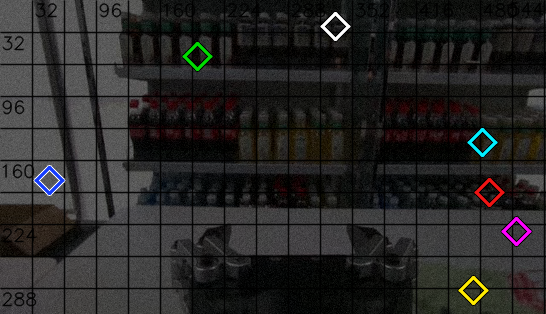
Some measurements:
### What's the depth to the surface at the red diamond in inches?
Roughly 49.3 inches

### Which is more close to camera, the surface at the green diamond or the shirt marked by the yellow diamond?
The shirt marked by the yellow diamond

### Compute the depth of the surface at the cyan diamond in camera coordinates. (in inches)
Roughly 44.8 inches

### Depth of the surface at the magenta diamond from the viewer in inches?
Roughly 21.1 inches

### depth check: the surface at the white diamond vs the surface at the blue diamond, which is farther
The surface at the blue diamond

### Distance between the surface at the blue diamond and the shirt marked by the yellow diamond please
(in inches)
Roughly 90.7 inches

